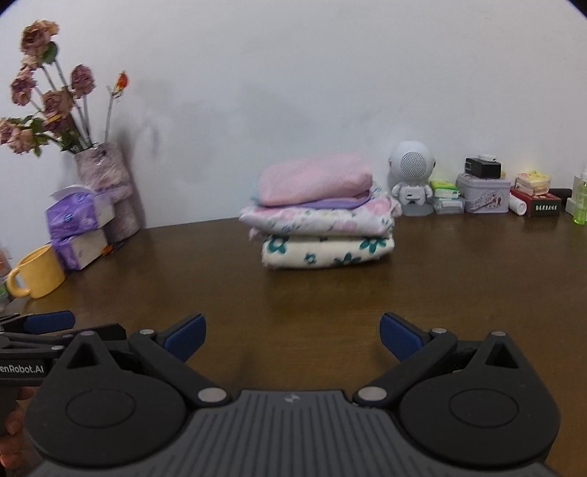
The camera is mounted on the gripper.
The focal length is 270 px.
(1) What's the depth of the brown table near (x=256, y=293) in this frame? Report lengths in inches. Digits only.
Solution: 12.2
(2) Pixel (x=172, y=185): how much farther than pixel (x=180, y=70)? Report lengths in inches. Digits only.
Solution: 4.6
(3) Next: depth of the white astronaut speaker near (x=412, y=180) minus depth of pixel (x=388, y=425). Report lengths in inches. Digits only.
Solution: 16.0
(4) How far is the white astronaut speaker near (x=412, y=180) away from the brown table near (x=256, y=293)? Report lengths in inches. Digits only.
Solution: 13.4
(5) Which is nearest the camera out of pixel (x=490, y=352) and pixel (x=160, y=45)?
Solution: pixel (x=490, y=352)
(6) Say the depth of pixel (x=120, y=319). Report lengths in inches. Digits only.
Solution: 11.4
